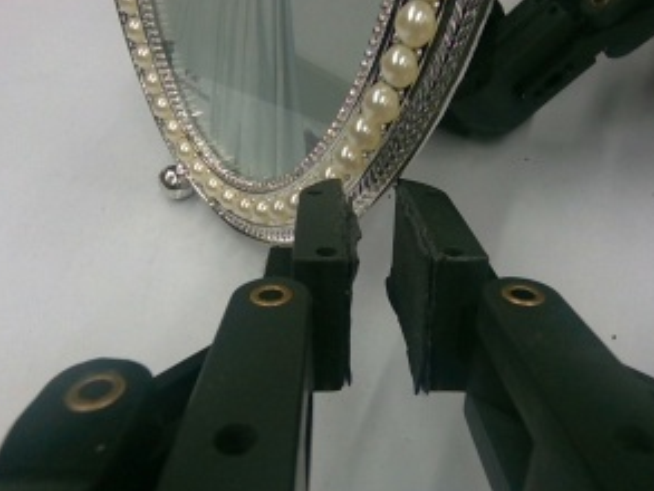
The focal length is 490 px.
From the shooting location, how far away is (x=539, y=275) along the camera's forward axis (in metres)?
0.140

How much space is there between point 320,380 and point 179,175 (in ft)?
0.354

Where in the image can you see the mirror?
(277, 76)

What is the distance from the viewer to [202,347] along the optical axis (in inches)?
5.57

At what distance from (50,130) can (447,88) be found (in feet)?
0.606

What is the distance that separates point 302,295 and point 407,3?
60 mm

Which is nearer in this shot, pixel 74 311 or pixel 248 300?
pixel 248 300

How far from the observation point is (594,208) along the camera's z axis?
15.0cm

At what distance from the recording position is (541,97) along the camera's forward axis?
5.61 inches

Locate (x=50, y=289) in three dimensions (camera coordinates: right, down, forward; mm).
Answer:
(-91, 14, 161)

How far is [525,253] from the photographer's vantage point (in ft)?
0.474

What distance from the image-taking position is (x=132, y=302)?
0.153 metres

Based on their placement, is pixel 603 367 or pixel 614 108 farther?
pixel 614 108

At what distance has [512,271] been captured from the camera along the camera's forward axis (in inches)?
5.57

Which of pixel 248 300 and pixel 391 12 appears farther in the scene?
pixel 391 12

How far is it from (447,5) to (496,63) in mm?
60

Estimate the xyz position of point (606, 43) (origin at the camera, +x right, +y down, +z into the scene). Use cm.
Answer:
(7.7, -5.6, 13.0)

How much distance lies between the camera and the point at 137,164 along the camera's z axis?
190 mm
